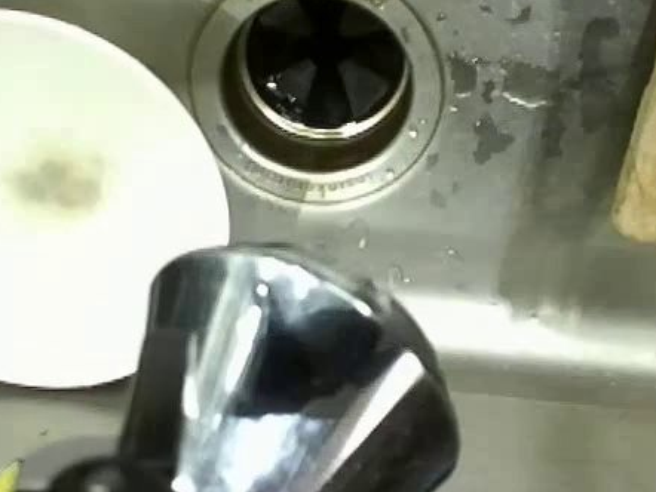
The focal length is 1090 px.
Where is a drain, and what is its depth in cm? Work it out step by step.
Location: (315, 52)
Edge pixels: (190, 84), (441, 84)
Apparent size = 441 - 190 = 251 px
Actual size ≈ 11.4 cm
Distance from the camera = focal length × actual size / apparent size = 1090 × 11.4 / 251 = 49.5 cm
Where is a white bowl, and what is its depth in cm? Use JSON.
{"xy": [18, 185], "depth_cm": 48.8}
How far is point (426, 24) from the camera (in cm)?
46.9
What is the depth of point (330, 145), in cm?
52.2
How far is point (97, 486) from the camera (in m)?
0.11
